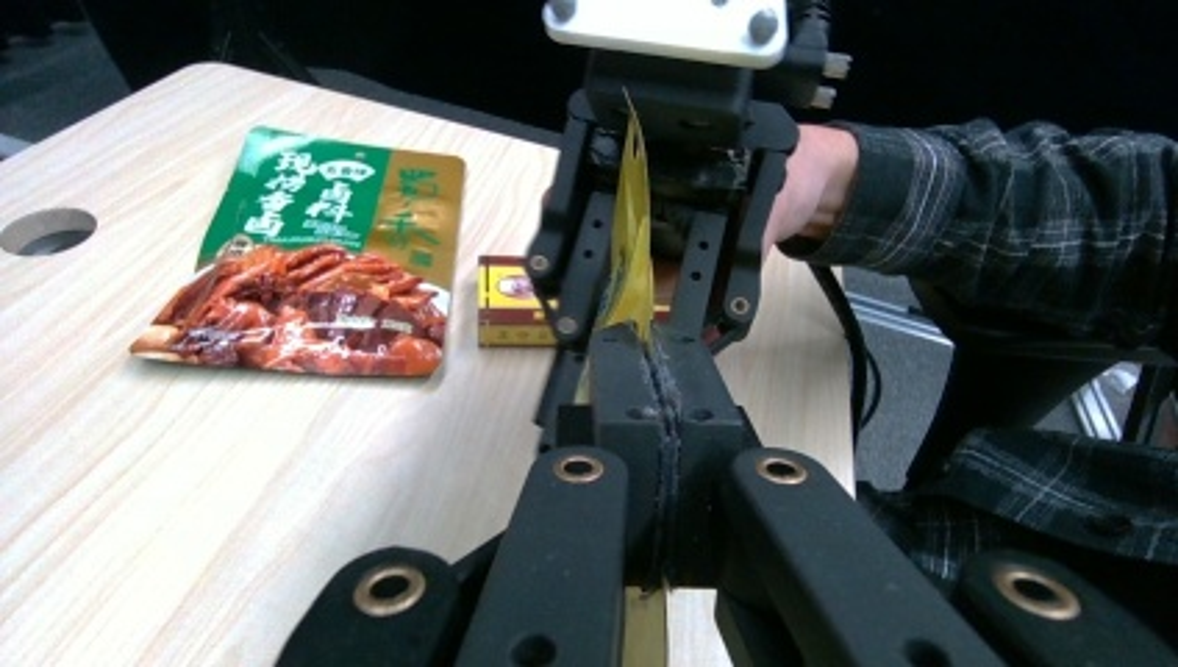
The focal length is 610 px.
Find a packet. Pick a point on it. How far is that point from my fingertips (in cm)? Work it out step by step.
Where the fingertips would meet: at (640, 373), depth ~ 11.4 cm
Packet: at (318, 290), depth ~ 36.1 cm
Ahead = object depth - fingertip depth = 36.1 - 11.4 = 24.7 cm
Right of the fingertips ~ -17.2 cm
Down from the fingertips ~ -3.4 cm
Straight-line distance = sqrt(ahead**2 + right**2 + down**2) = sqrt(24.7**2 + (-17.2)**2 + (-3.4)**2) = 30.3 cm
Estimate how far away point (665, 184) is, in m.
0.186
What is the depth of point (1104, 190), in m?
0.295
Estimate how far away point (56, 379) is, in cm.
31.1
